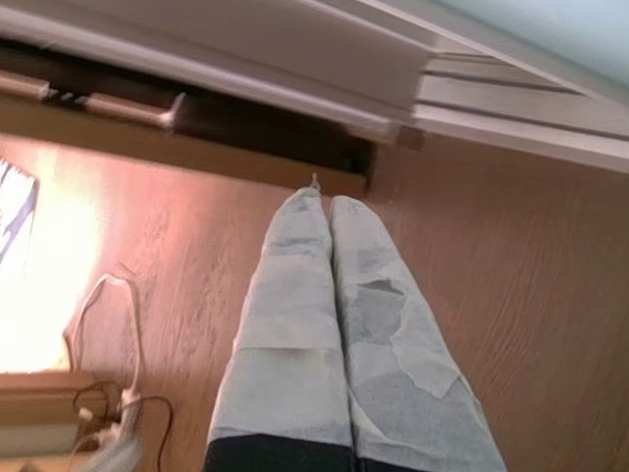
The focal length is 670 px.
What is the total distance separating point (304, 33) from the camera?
873 millimetres

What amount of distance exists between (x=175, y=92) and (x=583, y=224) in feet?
2.026

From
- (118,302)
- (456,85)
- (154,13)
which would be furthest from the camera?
(118,302)

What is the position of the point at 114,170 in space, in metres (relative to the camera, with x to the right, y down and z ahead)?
(-0.653, -0.213, 2.129)

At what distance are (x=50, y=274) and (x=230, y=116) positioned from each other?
1.684 meters

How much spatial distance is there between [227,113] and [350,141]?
0.223m

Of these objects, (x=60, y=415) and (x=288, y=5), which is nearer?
(x=288, y=5)

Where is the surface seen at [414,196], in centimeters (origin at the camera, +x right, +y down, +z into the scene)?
(15.6, -6.3, 107.8)

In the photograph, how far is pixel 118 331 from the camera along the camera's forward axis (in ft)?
6.398

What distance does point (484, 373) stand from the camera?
3.073 ft

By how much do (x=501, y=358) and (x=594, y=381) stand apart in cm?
13.1

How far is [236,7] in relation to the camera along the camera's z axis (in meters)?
0.812

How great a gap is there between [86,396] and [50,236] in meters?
0.949

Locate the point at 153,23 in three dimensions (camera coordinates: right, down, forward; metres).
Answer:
(-0.186, -0.245, 0.761)

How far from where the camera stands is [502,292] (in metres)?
0.931

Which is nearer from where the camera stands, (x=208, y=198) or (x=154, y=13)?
(x=154, y=13)

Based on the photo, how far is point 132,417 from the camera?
1807mm

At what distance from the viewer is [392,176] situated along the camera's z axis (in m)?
1.121

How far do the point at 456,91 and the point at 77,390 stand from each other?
4.502ft

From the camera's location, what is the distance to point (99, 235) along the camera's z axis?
2158mm

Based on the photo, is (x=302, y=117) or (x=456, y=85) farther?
(x=302, y=117)

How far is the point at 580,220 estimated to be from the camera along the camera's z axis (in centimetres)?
85.7

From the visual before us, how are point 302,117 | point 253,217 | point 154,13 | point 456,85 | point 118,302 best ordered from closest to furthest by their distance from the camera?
point 154,13 < point 456,85 < point 302,117 < point 253,217 < point 118,302
